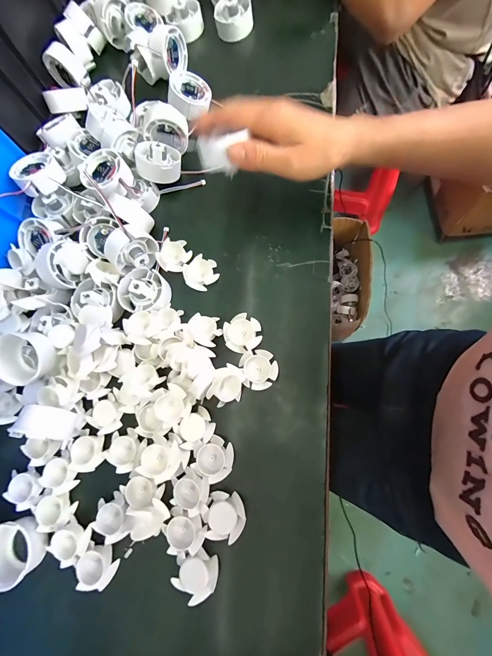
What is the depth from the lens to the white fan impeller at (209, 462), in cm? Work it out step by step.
Edges: (229, 442), (203, 477)
True span parallel to the image plane ≈ 4.3 cm
Span in pixels = √((229 − 203)² + (477 − 442)²) = 44 px
Focal length ≈ 270 px
Depth = focal length × true span / span in pixels = 270 × 4.3 / 44 = 26.4 cm
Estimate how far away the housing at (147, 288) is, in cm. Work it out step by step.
Edges: (116, 290), (171, 290)
True span parallel to the image plane ≈ 6.2 cm
Span in pixels = 171 − 116 = 55 px
Depth = focal length × true span / span in pixels = 270 × 6.2 / 55 = 30.4 cm
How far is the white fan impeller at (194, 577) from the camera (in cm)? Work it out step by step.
Edges: (175, 588), (216, 555)
True span parallel to the image plane ≈ 4.7 cm
Span in pixels = √((216 − 175)² + (588 − 555)²) = 53 px
Depth = focal length × true span / span in pixels = 270 × 4.7 / 53 = 23.9 cm
